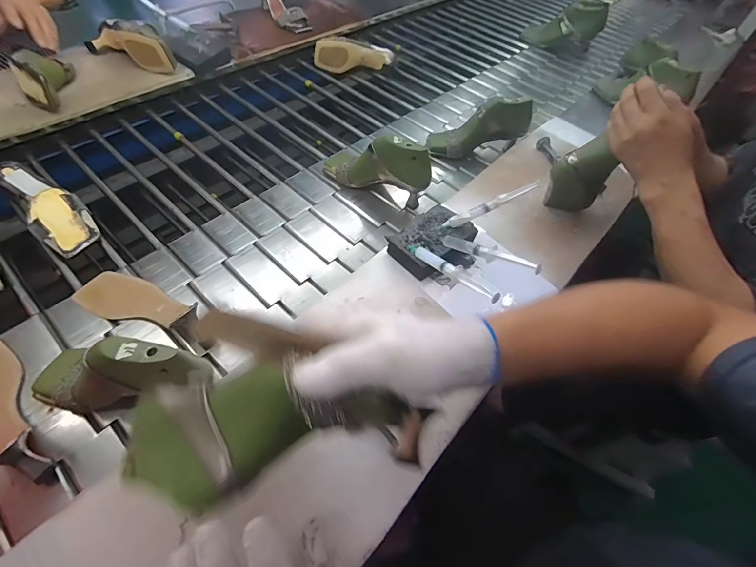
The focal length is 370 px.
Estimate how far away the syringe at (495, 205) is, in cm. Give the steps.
Edge pixels: (441, 227), (539, 183)
True span ≈ 16.9 cm
Span in pixels = √((539 - 441)² + (227 - 183)²) = 107 px
Depth = focal length × true span / span in pixels = 370 × 16.9 / 107 = 58.4 cm
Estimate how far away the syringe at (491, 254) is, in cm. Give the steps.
Edge pixels: (442, 239), (540, 270)
True span ≈ 14.5 cm
Span in pixels = √((540 - 442)² + (270 - 239)²) = 103 px
Depth = focal length × true span / span in pixels = 370 × 14.5 / 103 = 52.1 cm
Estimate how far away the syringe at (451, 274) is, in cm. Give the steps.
Edge pixels: (410, 247), (499, 299)
True span ≈ 14.1 cm
Span in pixels = √((499 - 410)² + (299 - 247)²) = 103 px
Depth = focal length × true span / span in pixels = 370 × 14.1 / 103 = 50.7 cm
